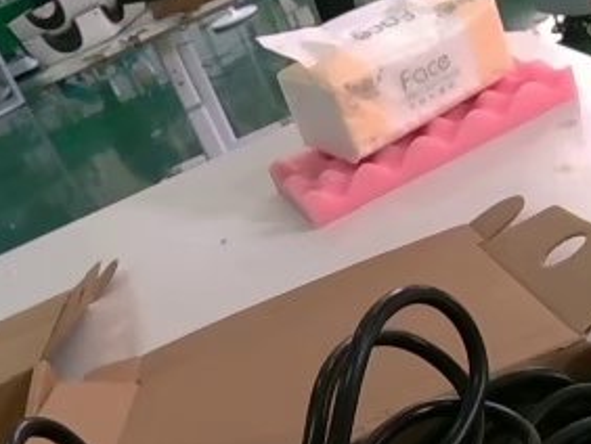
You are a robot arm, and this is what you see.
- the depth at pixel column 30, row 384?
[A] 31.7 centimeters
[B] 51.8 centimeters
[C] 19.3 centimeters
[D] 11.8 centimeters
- [B] 51.8 centimeters
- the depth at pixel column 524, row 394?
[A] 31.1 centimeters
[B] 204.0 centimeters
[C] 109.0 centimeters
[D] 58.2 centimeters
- [A] 31.1 centimeters
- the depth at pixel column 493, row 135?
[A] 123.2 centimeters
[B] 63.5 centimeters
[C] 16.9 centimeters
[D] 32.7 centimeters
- [B] 63.5 centimeters
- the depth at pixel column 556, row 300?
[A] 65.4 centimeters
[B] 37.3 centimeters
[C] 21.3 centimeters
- [B] 37.3 centimeters
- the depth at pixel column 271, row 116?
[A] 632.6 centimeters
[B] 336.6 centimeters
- [B] 336.6 centimeters
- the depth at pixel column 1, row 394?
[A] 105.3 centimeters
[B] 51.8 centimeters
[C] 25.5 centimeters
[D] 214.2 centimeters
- [B] 51.8 centimeters
